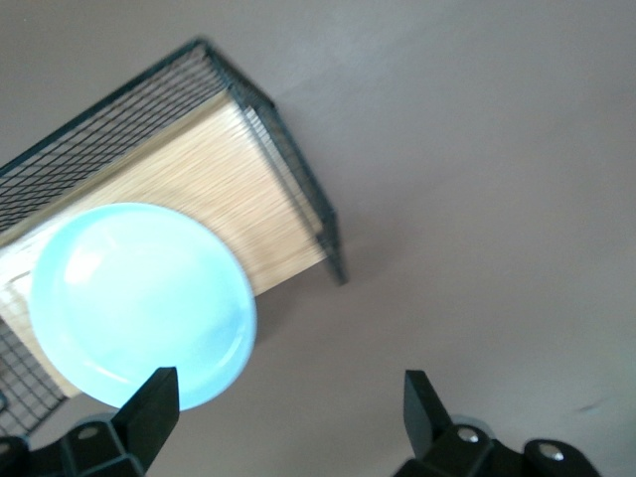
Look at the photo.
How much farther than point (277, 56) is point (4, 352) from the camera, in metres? 0.07 meters
